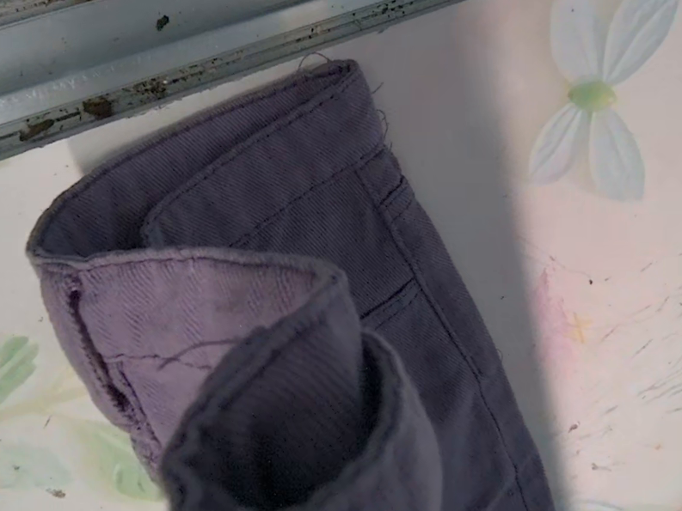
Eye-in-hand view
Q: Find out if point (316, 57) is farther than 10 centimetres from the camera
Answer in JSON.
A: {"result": true}
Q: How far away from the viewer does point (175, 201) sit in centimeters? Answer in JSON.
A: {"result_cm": 21.8}
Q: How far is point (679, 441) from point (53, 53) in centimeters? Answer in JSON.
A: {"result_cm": 47.2}
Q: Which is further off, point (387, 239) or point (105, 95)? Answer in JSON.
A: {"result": "point (387, 239)"}
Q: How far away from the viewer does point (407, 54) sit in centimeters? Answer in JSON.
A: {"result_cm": 25.2}
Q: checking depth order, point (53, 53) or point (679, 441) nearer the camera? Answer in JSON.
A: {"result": "point (53, 53)"}
